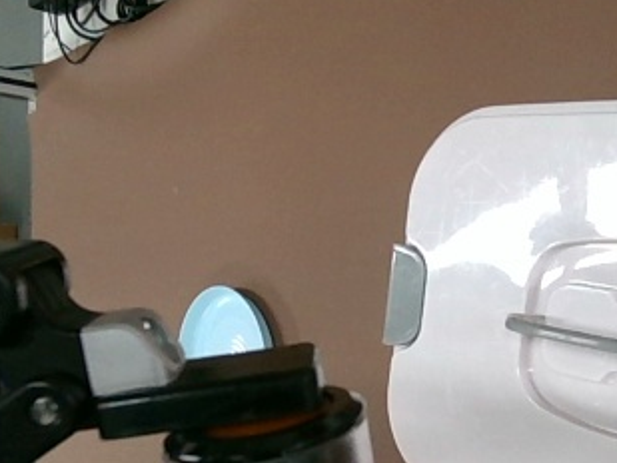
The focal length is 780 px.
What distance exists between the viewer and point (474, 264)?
442mm

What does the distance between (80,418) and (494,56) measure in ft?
1.837

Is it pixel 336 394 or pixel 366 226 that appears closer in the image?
pixel 336 394

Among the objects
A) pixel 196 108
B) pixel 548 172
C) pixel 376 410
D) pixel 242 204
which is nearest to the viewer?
pixel 548 172

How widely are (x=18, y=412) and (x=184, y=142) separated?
2.918 feet

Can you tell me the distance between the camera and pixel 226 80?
3.102ft

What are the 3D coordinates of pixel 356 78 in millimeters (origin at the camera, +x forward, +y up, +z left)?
(767, 148, -49)

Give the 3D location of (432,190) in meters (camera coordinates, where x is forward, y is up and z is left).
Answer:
(0.469, 0.025, -0.076)

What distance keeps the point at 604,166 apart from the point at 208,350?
621 millimetres

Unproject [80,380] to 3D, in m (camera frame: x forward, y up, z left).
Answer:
(0.144, -0.027, 0.040)

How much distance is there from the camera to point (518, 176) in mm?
422

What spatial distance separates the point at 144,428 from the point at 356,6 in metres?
0.689

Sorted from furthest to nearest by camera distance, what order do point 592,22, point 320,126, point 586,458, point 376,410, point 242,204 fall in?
point 242,204, point 320,126, point 376,410, point 592,22, point 586,458

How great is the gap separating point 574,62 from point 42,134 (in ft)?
3.347

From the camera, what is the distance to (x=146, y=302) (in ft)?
3.508

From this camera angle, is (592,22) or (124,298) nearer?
(592,22)

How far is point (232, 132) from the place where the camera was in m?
0.931

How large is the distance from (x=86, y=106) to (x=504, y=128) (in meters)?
0.934

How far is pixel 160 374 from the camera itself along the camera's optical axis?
14.0 centimetres

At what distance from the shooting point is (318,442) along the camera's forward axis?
119 millimetres

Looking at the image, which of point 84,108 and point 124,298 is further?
point 84,108

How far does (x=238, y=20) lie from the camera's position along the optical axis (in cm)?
93.4

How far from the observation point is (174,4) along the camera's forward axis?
105.2 cm
